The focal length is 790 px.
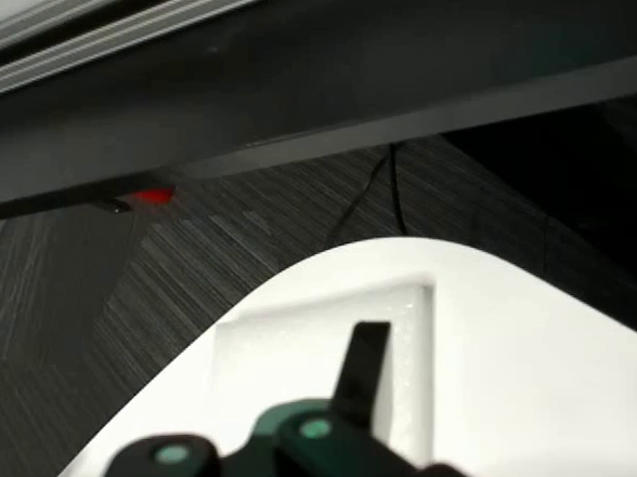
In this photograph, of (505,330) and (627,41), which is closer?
(627,41)

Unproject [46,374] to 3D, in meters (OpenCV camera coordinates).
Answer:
(-0.627, 0.323, 1.993)

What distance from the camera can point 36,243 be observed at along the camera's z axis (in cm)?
220.7

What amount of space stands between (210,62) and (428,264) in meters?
0.11

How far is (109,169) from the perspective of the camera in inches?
12.36

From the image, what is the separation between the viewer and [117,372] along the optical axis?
181.2 centimetres

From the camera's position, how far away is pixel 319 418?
0.12m

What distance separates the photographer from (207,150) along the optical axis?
27.5 centimetres

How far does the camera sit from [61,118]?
35.0 cm

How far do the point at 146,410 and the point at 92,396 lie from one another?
1.51 meters

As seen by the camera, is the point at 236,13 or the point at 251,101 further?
the point at 236,13

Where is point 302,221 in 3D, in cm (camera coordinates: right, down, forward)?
(-2.6, -3.3, 155.1)

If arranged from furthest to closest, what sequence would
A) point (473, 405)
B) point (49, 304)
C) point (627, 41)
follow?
point (49, 304), point (473, 405), point (627, 41)

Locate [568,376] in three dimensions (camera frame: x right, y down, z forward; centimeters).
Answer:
(8.5, 4.7, 26.1)

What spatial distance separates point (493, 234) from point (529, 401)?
0.99 meters

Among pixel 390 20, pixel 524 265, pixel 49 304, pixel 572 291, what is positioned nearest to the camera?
pixel 390 20

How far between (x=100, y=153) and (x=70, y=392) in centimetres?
169.2

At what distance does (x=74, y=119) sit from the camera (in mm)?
343

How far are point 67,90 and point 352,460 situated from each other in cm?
28.5

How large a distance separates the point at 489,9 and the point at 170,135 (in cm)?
12.9

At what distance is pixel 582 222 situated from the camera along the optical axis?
0.57m

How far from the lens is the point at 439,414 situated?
292 mm

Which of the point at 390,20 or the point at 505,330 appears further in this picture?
the point at 505,330
